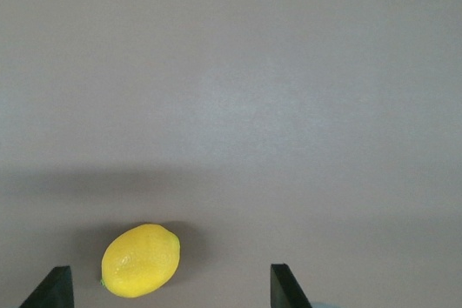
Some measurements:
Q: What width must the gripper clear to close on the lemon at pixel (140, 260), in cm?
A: 8.1
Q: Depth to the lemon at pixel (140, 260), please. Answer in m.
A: 0.321
